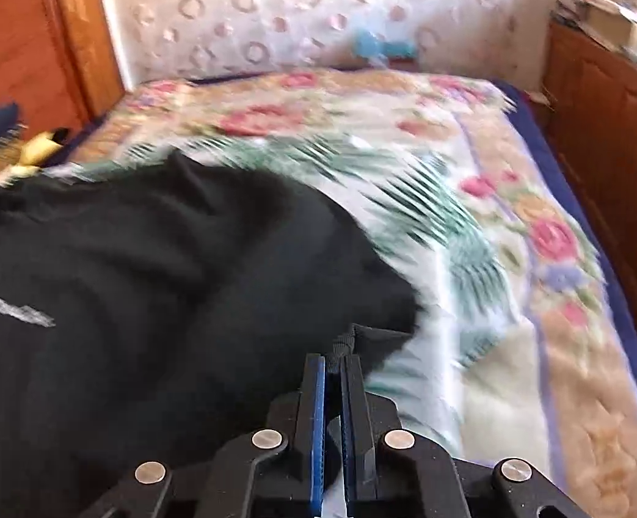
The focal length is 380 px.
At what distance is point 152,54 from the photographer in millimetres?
1865

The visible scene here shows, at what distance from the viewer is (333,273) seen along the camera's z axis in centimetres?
21.7

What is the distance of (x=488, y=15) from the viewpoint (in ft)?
4.755

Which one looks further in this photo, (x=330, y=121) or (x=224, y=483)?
(x=330, y=121)

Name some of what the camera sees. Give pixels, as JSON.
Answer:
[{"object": "T-shirt", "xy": [120, 313]}]

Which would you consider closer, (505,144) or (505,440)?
(505,440)

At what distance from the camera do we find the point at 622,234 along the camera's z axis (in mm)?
1018

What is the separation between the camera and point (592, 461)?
0.328m

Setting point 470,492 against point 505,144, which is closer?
point 470,492

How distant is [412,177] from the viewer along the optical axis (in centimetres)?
30.5

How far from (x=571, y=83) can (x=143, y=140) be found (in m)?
1.740

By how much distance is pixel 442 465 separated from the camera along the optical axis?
0.068m

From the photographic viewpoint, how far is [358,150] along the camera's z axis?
1.106 feet

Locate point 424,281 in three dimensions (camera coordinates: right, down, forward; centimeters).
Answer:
(6.4, 1.4, 22.3)

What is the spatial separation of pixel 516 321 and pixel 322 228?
390mm

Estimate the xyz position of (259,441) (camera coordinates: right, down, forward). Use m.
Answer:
(-0.014, 0.042, 0.080)

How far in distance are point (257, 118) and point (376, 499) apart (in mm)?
1089

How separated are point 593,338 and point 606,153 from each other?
108.1cm
